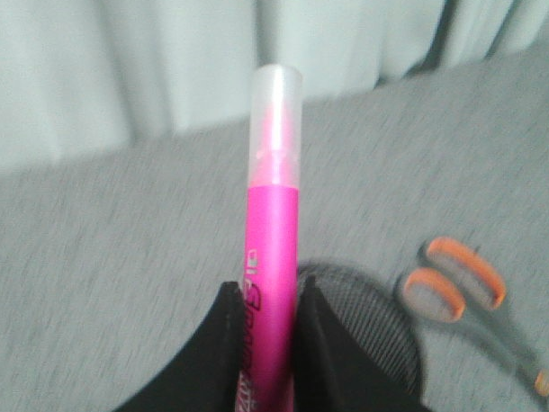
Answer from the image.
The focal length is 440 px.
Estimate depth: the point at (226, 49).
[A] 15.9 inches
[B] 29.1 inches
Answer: [A] 15.9 inches
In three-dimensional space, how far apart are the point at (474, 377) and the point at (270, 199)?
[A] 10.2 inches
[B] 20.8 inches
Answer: [A] 10.2 inches
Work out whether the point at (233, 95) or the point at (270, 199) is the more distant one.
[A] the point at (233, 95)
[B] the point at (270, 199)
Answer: [A] the point at (233, 95)
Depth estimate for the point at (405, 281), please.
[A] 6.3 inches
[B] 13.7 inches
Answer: [B] 13.7 inches
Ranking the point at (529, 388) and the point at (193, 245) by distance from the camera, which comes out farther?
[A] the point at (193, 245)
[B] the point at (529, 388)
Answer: [A] the point at (193, 245)
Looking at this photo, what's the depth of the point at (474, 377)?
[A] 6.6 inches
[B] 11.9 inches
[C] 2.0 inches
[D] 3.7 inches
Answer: [B] 11.9 inches
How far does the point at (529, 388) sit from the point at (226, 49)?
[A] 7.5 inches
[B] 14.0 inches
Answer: [B] 14.0 inches
